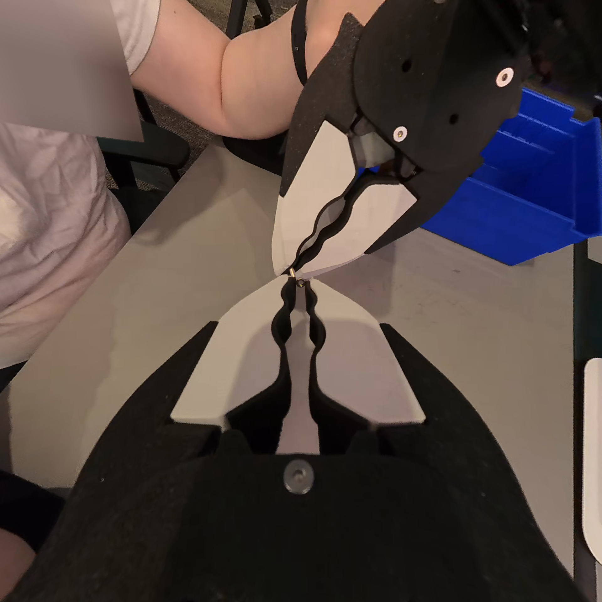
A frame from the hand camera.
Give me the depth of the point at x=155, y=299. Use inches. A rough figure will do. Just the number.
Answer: 11
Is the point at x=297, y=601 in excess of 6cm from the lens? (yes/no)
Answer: No
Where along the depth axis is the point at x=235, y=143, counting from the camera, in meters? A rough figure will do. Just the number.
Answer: 0.36
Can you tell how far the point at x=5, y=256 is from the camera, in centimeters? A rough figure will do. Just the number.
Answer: 24
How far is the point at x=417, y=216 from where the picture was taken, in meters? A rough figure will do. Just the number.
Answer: 0.14
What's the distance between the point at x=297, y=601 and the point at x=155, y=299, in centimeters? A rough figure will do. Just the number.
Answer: 30
